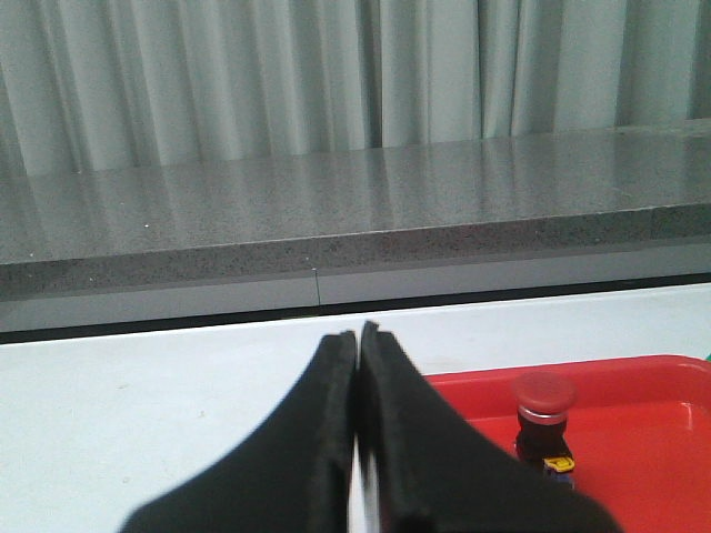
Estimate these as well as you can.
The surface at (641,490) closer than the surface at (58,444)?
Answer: Yes.
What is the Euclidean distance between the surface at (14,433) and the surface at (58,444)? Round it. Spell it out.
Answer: Five centimetres.
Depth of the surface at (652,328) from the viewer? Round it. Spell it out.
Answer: Fifty-seven centimetres.
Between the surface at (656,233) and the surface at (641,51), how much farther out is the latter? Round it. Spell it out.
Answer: Fifty-seven centimetres.
